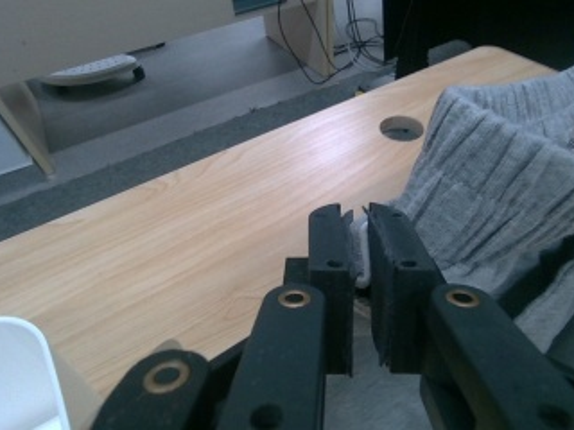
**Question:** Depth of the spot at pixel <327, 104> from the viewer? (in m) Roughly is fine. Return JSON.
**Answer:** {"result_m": 1.54}

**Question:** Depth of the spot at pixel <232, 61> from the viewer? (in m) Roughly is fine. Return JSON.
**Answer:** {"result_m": 1.86}

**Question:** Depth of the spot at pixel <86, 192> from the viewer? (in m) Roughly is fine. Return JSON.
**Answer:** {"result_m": 1.32}

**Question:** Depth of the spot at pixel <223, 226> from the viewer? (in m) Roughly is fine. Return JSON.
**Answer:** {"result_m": 0.35}

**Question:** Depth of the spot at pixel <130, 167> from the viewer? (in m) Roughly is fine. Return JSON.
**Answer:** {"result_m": 1.39}

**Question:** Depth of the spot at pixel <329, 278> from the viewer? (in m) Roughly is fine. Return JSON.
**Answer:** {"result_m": 0.08}

